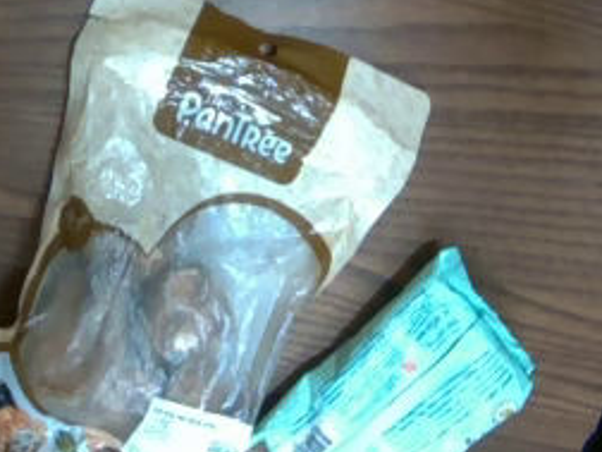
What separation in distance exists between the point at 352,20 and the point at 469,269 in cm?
13.0

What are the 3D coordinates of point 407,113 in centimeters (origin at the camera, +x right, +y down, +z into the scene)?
(4.6, -5.1, 35.9)

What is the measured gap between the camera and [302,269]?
349mm

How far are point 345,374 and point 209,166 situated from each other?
11.1 centimetres

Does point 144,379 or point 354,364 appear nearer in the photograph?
point 144,379

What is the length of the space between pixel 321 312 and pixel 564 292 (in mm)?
120

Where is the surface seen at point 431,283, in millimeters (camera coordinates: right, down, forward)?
(54, 24, 350)

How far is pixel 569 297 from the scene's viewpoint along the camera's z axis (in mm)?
404

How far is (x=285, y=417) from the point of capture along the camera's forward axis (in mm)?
361

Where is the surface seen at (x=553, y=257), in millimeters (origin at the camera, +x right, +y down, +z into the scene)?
(117, 14, 398)

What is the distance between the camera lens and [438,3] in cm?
36.3

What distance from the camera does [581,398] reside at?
16.35 inches

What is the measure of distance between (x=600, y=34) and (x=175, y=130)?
20.7 centimetres

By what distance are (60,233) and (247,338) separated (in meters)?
0.092

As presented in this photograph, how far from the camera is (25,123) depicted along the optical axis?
32.6cm

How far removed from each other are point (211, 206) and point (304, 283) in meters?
0.055

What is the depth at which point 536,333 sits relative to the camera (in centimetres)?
40.3

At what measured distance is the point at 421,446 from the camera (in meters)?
0.370

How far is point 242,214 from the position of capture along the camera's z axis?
0.338 metres
